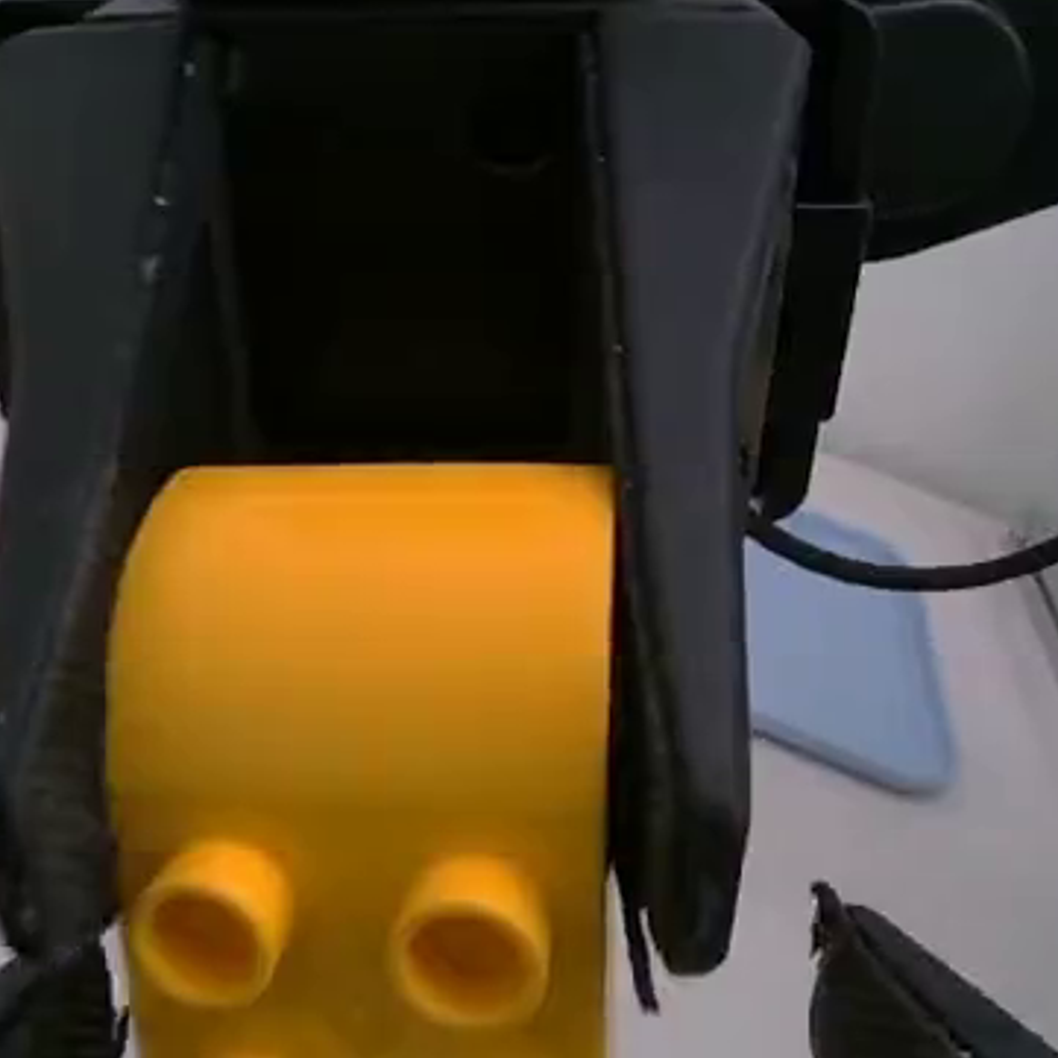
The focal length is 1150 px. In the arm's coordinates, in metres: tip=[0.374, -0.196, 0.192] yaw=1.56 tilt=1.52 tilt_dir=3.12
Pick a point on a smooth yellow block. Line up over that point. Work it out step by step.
Smooth yellow block: at (364, 678)
Going straight down, the gripper lands at: (464, 974)
Error right in the picture ≈ -0.015 m
Error up in the picture ≈ -0.011 m, after correcting for the viewing angle (in raw pixels, the point is above the landing spot)
Picture right, in the arm's axes = (cos(yaw), sin(yaw)) = (cos(1.56), sin(1.56)) = (0.011, 1.000)
Picture up, in the arm's axes = (-sin(yaw), cos(yaw)) = (-1.000, 0.011)
Move = error right × picture right + error up × picture up = -0.015 × (0.011, 1.000) + (-0.011) × (-1.000, 0.011) = (0.011, -0.015) m
New position = tip + move = (0.374, -0.196) + (0.011, -0.015) = (0.385, -0.211) m
Length of the move = √(0.011² + (-0.015)²) = 0.019 m
Lined up before moving (within 0.02 m)? 0.019 < 0.02, so yes
